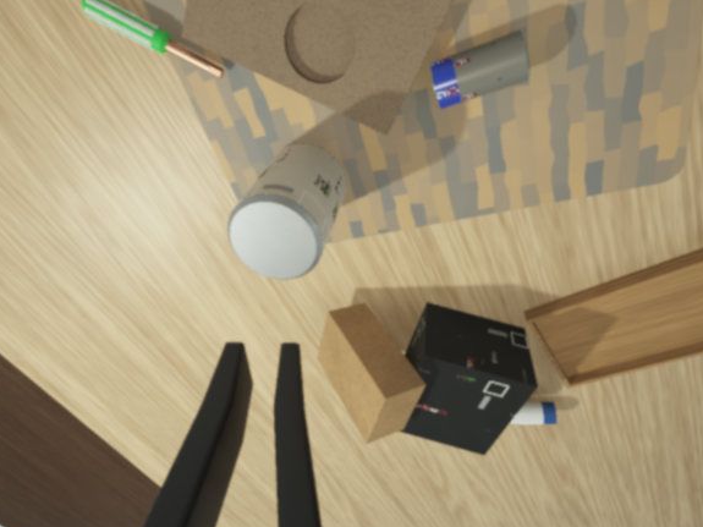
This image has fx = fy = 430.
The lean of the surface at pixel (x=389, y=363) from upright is 0°.
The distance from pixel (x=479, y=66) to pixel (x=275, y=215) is 17.2 centimetres.
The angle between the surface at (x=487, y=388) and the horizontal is 0°.
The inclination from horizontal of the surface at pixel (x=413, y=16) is 0°.
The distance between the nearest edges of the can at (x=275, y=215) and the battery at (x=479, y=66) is 9.7 centimetres.
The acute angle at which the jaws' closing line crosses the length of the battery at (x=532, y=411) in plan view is 15°.
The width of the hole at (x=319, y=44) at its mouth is 5.3 centimetres.
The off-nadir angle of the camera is 36°.
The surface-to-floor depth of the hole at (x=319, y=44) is 0.7 centimetres.
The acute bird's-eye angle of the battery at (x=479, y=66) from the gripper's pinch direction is 22°.
